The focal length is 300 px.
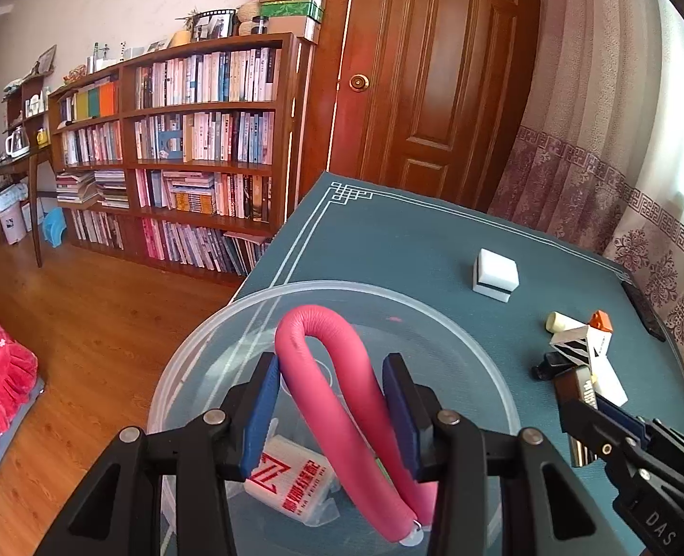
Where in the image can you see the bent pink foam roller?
(336, 390)

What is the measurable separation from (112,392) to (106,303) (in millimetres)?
526

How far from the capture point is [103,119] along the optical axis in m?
0.94

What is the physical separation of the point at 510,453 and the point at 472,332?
20.9 centimetres

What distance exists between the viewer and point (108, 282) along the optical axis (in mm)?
1201

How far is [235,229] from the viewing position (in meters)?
1.17

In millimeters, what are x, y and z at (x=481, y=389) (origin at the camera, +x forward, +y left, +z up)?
(180, -99, -77)

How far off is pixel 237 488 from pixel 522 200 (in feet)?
2.87

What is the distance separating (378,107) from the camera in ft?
3.19

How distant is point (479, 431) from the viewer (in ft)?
0.22

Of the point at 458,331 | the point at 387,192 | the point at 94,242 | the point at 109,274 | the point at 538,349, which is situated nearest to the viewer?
the point at 458,331

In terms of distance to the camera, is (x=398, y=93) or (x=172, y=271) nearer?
(x=398, y=93)

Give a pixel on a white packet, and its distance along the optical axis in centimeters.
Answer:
(288,478), 11.1 centimeters

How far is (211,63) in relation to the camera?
0.82m

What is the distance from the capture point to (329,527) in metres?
0.12

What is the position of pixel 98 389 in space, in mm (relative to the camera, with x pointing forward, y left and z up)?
(756, 900, -408)

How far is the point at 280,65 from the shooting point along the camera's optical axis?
2.501ft

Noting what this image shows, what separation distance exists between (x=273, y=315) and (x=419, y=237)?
24.6 cm

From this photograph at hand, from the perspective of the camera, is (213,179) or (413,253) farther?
(213,179)
